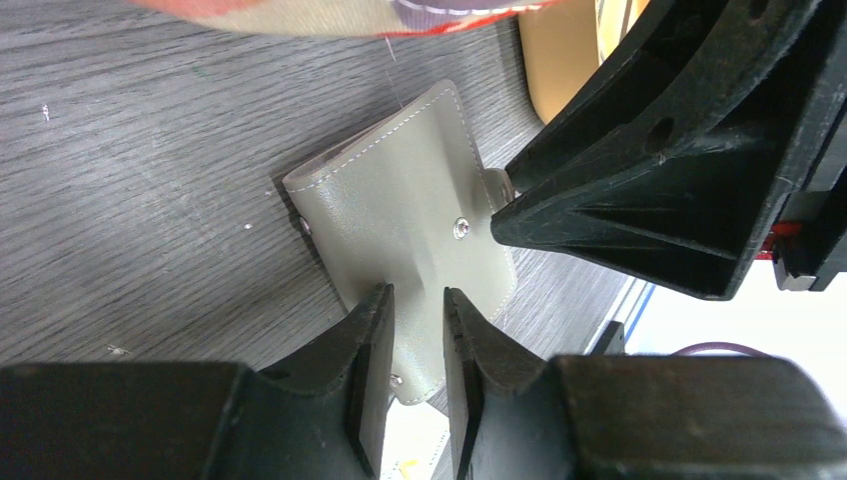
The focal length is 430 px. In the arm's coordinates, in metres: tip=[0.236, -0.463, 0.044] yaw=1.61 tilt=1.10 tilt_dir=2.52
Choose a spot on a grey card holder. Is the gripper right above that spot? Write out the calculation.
Grey card holder: at (398, 197)
Where the gripper would land: (400, 291)
Offset right in the picture ≈ -0.004 m
Offset up in the picture ≈ 0.033 m
Picture right, in the arm's axes = (cos(yaw), sin(yaw)) = (cos(1.61), sin(1.61)) = (-0.039, 0.999)
Picture up, in the arm's axes = (-sin(yaw), cos(yaw)) = (-0.999, -0.039)
Move = offset right · picture right + offset up · picture up = -0.004 · (-0.039, 0.999) + 0.033 · (-0.999, -0.039) = (-0.033, -0.005) m
Target = tip + move = (0.236, -0.463) + (-0.033, -0.005) = (0.203, -0.468) m
Length of the move = √((-0.033)² + (-0.005)²) = 0.033 m
Lined up (within 0.02 m)? 0.033 ≥ 0.02, so no
